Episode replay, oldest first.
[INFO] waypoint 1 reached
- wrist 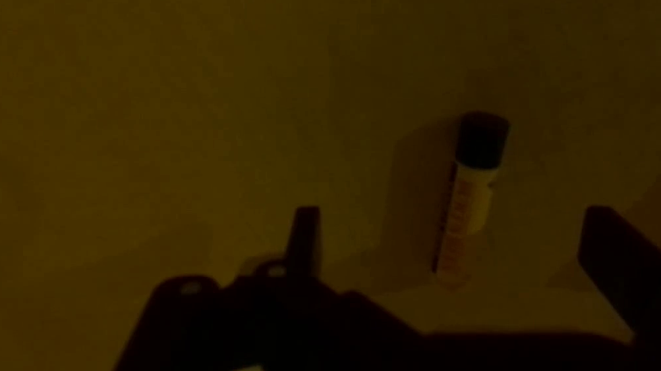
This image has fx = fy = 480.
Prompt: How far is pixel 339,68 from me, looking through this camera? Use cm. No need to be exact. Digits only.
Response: 17

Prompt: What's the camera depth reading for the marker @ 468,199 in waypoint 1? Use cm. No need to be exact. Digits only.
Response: 17

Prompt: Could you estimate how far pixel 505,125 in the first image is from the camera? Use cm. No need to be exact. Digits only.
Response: 17

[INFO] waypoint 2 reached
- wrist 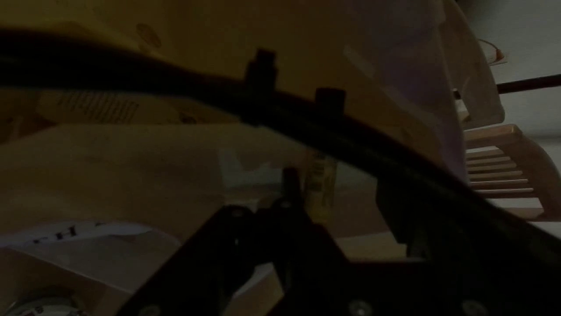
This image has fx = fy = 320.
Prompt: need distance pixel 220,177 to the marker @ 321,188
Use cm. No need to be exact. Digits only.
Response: 5

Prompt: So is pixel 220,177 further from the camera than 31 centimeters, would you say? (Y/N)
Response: N.

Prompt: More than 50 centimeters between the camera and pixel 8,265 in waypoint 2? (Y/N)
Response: N.

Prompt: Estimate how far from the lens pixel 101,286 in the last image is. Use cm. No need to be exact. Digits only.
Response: 35

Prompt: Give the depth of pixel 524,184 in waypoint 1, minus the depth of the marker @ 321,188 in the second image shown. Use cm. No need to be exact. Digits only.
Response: 3

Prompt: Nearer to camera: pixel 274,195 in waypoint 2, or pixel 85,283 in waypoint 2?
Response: pixel 274,195 in waypoint 2

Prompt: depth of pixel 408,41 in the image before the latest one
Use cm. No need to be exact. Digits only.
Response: 16

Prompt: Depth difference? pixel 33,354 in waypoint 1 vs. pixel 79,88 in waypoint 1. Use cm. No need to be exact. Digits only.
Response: 7

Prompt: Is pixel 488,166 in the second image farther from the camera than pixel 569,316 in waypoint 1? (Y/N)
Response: Y.

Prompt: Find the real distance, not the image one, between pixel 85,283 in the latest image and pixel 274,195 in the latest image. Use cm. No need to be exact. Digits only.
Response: 30

